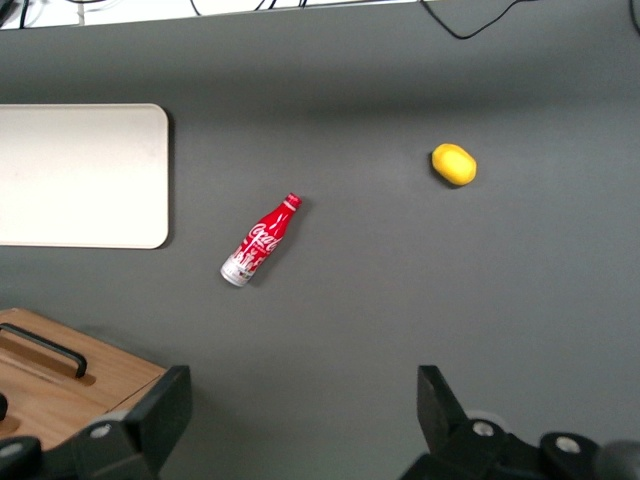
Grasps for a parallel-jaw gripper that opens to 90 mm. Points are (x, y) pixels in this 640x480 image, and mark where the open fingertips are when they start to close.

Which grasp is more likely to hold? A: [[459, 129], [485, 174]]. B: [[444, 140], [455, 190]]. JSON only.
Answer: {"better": "B", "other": "misses"}

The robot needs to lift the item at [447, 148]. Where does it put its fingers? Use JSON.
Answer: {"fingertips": [[439, 182], [465, 147]]}

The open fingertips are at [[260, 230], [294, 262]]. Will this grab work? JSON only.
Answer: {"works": false, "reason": "finger_hits_object"}

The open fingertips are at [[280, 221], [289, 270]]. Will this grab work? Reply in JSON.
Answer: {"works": false, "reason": "finger_hits_object"}

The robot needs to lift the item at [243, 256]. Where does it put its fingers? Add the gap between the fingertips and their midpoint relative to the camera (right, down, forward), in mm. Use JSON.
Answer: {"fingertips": [[249, 226], [279, 251]], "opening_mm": 71, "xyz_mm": [-108, -2, 695]}

